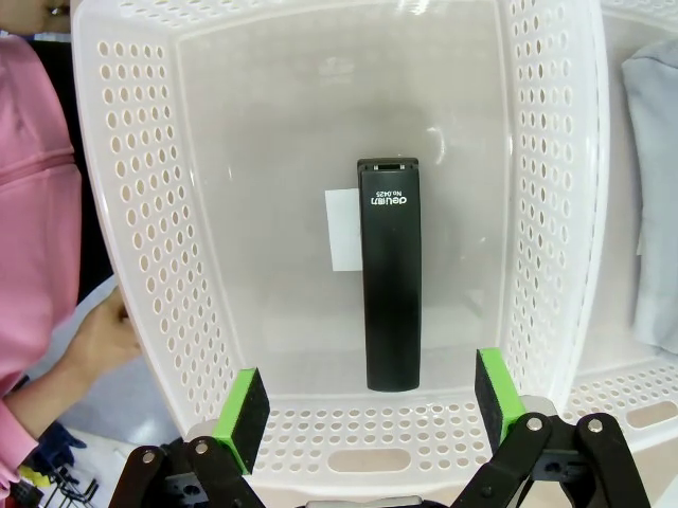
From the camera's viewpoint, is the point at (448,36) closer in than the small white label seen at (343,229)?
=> yep
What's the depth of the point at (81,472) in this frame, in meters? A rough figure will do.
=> 2.12 meters
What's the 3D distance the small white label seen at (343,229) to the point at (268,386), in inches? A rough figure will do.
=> 5 inches
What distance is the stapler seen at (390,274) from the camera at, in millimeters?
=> 182 millimeters
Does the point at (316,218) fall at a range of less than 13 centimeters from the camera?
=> nope
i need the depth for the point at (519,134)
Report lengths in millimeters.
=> 186 millimeters
